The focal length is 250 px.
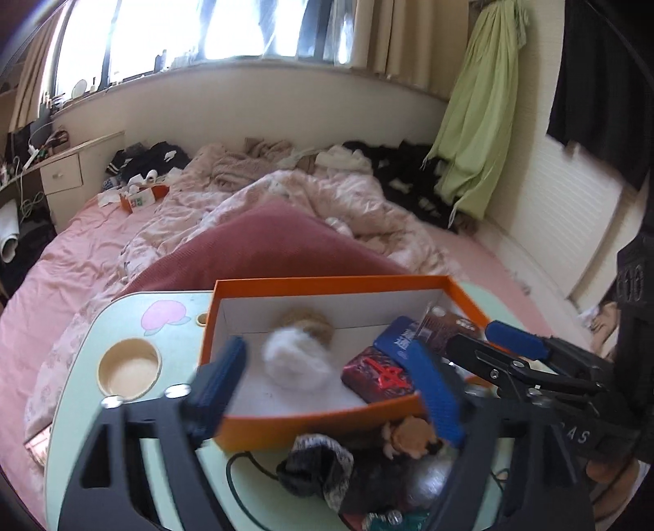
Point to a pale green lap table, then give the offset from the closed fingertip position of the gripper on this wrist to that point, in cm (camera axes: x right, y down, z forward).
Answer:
[172,323], offset (-16.6, 1.9, 10.3)

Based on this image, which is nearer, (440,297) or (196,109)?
(440,297)

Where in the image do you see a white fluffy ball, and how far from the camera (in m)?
(294, 355), 0.175 m

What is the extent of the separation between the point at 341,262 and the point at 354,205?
34.8 cm

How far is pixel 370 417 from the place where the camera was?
13.2 centimetres

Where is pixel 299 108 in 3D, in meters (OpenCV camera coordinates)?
(-0.128, -0.814, 1.042)

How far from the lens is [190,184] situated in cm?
85.3

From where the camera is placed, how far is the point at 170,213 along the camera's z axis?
0.682 metres

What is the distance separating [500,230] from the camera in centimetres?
85.2

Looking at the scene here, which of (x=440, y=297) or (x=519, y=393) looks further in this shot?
(x=440, y=297)

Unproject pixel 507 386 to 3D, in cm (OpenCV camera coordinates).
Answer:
(8.8, 5.4, 8.9)

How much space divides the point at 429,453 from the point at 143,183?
3.843 feet

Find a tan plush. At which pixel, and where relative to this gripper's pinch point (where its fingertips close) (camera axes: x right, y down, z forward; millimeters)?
(413, 439), offset (59, 75, 3)

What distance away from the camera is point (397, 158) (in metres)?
1.142

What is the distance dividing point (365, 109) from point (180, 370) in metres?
1.325

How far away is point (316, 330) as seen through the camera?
213 millimetres

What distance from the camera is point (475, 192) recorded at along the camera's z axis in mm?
800

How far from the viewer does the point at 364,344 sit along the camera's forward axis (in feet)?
0.800

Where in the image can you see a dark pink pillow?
(262, 249)

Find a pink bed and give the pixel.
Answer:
(82, 262)

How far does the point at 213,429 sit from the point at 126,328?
0.238 meters

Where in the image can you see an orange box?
(323, 421)

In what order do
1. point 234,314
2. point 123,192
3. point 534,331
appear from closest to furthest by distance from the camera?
point 234,314 → point 534,331 → point 123,192
